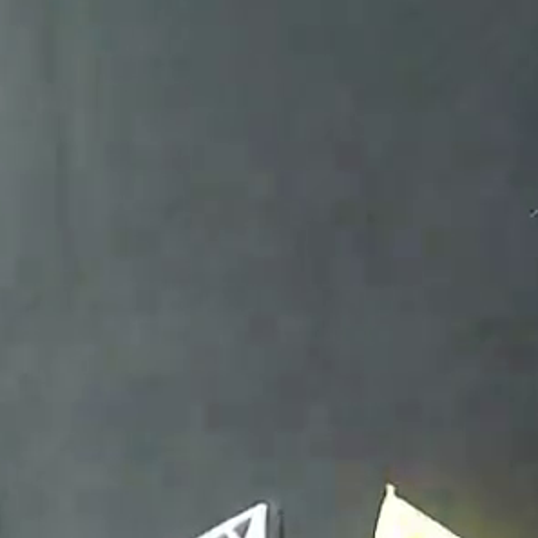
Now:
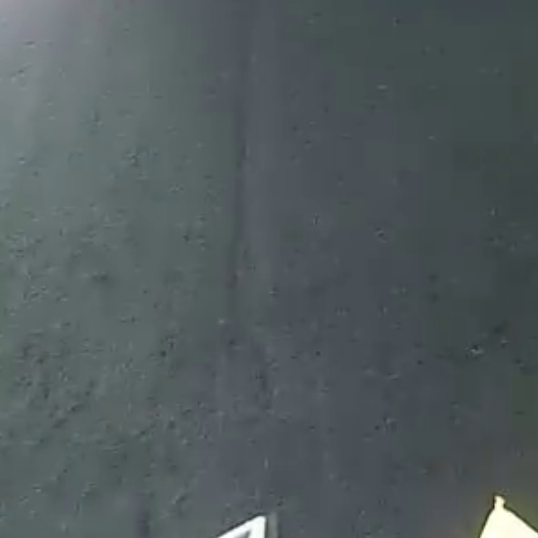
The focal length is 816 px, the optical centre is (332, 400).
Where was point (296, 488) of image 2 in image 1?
[150, 445]
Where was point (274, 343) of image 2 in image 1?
[113, 280]
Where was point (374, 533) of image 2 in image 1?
[239, 487]
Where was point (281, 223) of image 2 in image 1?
[111, 138]
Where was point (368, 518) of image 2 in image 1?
[232, 471]
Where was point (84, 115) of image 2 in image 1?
out of view
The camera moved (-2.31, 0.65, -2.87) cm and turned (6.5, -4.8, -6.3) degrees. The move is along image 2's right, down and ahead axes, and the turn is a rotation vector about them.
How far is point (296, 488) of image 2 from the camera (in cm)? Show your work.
In image 1: (150, 445)
Lens distortion: small
Corrected for the turn = (150, 445) rotated by (-6.5, 4.8, 6.3) degrees = (210, 521)
Parallax in x = 210 − 296 = -86 px
Pixels from centre = 210 − 332 = -122 px
Depth = (focal length × move right − pixels from centre × move ahead) ÷ parallax = (816 × (-2.31) − (-122) × (-2.87)) ÷ (-86) = (-1884.96 − 350.14) ÷ (-86) = -2235.1 ÷ (-86) = 26.0 cm
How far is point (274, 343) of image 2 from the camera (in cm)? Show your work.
In image 1: (113, 280)
Lens distortion: small
Corrected for the turn = (113, 280) rotated by (-6.5, 4.8, 6.3) degrees = (196, 356)
Parallax in x = 196 − 274 = -78 px
Pixels from centre = 196 − 332 = -136 px
Depth = (focal length × move right − pixels from centre × move ahead) ÷ parallax = (816 × (-2.31) − (-136) × (-2.87)) ÷ (-78) = (-1884.96 − 390.32) ÷ (-78) = -2275.28 ÷ (-78) = 29.2 cm
